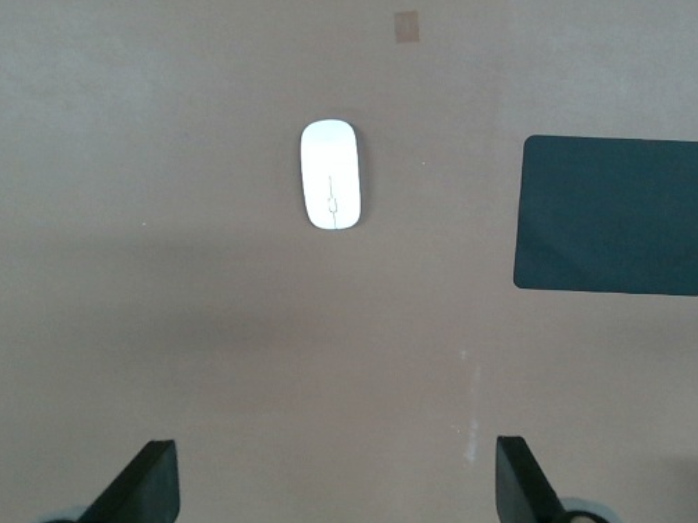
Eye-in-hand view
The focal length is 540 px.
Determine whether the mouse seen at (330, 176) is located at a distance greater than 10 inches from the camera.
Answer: Yes
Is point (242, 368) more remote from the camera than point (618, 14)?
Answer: Yes
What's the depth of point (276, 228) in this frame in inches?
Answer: 23.0
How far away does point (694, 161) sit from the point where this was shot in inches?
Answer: 21.0
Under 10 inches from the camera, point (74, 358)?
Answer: No
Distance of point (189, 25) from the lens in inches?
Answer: 21.5
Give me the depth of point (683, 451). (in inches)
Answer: 23.6
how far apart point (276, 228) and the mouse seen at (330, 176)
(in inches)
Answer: 3.3
